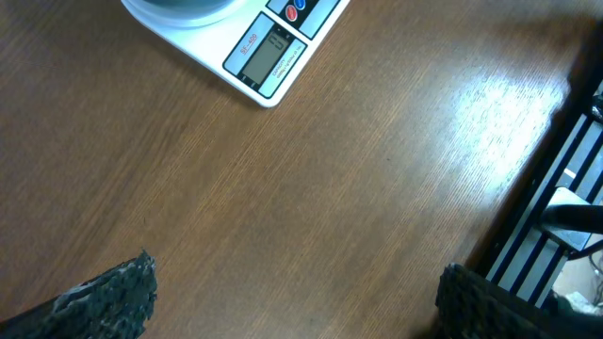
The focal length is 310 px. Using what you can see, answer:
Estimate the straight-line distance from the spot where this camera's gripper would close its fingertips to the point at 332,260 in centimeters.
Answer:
21.3

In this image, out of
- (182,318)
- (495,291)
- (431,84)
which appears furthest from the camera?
(431,84)

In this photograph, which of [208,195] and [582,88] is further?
[582,88]

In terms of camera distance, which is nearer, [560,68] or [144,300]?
[144,300]

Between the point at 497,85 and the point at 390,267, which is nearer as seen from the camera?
the point at 390,267

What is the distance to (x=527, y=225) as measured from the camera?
296mm

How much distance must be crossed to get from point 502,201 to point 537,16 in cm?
20.8

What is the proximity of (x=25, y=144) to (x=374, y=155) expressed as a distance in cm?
34.2

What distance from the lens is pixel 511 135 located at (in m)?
0.32

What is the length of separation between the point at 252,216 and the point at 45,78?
247mm

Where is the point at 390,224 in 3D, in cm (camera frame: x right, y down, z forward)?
(8.8, 5.4, 30.5)

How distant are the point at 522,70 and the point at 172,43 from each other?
1.186 ft

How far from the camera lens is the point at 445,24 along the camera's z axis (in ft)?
1.07

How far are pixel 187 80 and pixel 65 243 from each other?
0.638 ft

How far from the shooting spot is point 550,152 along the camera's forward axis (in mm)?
311

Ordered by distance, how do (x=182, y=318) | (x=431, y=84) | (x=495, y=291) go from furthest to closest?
(x=431, y=84) → (x=182, y=318) → (x=495, y=291)

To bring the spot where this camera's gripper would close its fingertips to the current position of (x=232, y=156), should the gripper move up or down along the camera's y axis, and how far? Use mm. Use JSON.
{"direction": "up", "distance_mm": 47}

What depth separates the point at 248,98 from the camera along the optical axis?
307 mm

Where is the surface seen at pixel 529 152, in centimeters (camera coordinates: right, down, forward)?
(23.9, -1.9, 31.8)

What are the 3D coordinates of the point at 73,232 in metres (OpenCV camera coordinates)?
(-0.218, 0.059, 0.289)

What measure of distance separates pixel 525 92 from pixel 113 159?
429 millimetres

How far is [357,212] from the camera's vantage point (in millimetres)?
304

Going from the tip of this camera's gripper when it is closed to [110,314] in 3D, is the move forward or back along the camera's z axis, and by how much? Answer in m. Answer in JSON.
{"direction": "back", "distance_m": 0.021}

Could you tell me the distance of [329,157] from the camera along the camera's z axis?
0.31 m

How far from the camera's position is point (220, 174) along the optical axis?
30.0 cm

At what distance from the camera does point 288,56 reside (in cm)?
29.7

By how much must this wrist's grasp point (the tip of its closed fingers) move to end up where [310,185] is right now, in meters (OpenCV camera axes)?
(0.009, -0.018, 0.209)
